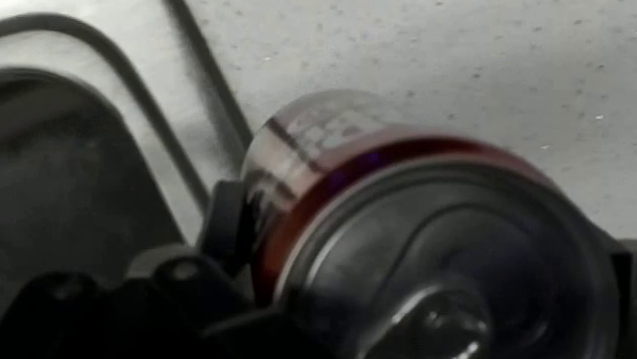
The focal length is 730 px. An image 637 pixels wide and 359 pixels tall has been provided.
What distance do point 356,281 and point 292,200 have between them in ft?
0.063

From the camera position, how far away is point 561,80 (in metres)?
0.342

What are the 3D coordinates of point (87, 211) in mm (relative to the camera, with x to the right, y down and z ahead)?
(-107, 15, 329)

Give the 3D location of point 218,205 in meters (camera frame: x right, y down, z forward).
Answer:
(-0.020, 0.005, 0.147)

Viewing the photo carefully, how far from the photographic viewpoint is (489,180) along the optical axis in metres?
0.131

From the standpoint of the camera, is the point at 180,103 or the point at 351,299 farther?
the point at 180,103

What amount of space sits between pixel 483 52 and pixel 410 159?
0.712 ft

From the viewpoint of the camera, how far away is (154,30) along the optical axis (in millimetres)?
308

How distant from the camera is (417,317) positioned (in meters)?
0.129

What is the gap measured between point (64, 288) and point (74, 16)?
21.9cm

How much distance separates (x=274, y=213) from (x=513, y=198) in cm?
4.3

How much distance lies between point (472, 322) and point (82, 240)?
24.3 cm

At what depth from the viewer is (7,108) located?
0.309 meters

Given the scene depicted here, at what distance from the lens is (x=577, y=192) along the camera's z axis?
14.07 inches

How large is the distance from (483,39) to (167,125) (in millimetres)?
146

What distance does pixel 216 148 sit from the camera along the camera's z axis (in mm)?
326

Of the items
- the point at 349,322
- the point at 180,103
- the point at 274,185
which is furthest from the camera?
the point at 180,103

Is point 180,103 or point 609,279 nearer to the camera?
point 609,279

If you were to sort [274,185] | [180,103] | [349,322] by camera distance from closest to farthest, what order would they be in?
[349,322] < [274,185] < [180,103]

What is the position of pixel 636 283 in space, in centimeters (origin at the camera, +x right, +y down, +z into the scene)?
(5.1, 1.7, 12.5)

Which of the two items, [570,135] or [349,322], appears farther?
[570,135]

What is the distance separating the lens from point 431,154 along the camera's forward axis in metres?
0.133

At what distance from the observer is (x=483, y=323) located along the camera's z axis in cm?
13.0
